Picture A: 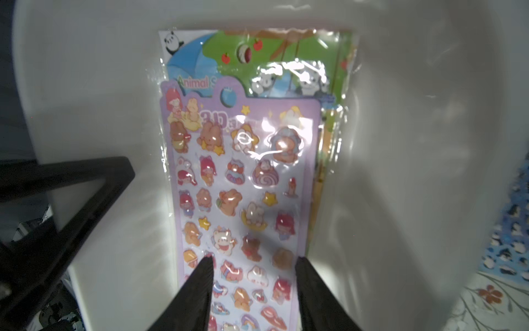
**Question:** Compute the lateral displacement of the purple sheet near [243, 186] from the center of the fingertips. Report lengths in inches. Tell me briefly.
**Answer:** Maybe 0.3 inches left.

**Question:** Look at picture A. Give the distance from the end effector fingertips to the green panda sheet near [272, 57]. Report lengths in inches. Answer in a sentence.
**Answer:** That's about 3.8 inches.

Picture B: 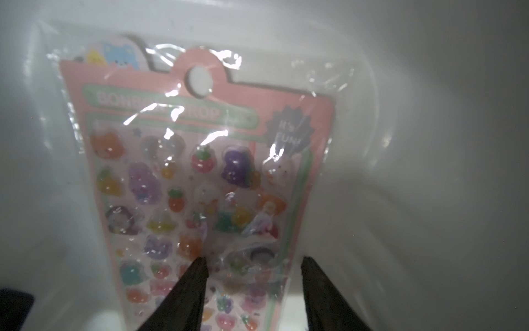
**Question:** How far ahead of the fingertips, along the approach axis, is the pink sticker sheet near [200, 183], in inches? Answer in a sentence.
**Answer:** It's 0.4 inches.

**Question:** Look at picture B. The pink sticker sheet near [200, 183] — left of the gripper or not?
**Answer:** yes

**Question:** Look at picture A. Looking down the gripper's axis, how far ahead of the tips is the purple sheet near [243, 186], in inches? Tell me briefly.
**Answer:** The purple sheet near [243, 186]: 1.0 inches.

